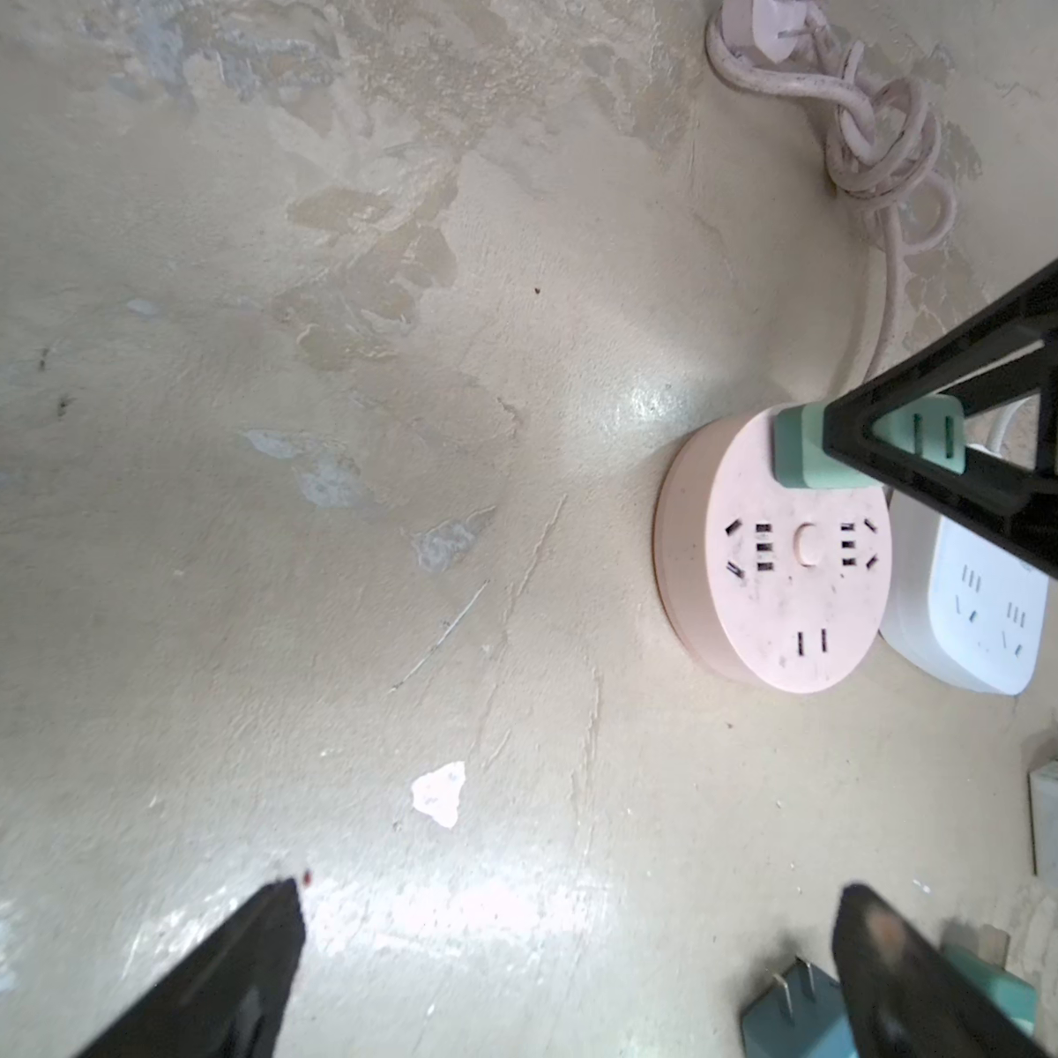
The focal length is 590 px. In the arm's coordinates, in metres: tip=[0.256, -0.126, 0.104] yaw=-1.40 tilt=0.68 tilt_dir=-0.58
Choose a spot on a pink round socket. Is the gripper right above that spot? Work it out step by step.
Pink round socket: at (770, 556)
Spot straight below the gripper: (409, 698)
Gap right in the image ≈ 0.119 m
Gap up in the image ≈ 0.037 m
Image right, in the arm's axes = (cos(yaw), sin(yaw)) = (cos(-1.40), sin(-1.40)) = (0.170, -0.985)
Image up, in the arm's axes = (-sin(yaw), cos(yaw)) = (0.985, 0.170)
Move = gap right * image right + gap up * image up = 0.119 * (0.170, -0.985) + 0.037 * (0.985, 0.170) = (0.057, -0.111) m
Target = tip + move = (0.256, -0.126) + (0.057, -0.111) = (0.313, -0.237) m
Distance to move = sqrt(0.057^2 + (-0.111)^2) = 0.125 m
Lined up (within 0.02 m)? 0.125 >= 0.02, so no
